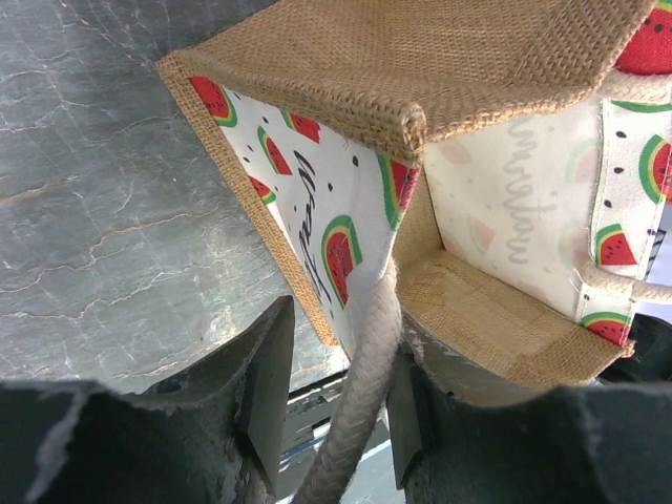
Query: Which is the more distant of the spot at pixel 214,91 and the spot at pixel 423,463? Tell me briefly.
Result: The spot at pixel 214,91.
Query: Quick one: depth of the spot at pixel 475,188? Tell me briefly.
Result: Close to 23.6 centimetres.
Query: If you measured from the camera, would the spot at pixel 185,187 or the spot at pixel 40,232 be closer? Answer in a sentence.
Result: The spot at pixel 40,232 sits closer.
Query: Would you say the spot at pixel 575,477 lies more than 1.4 centimetres from where the camera is? Return a boolean.
Result: True
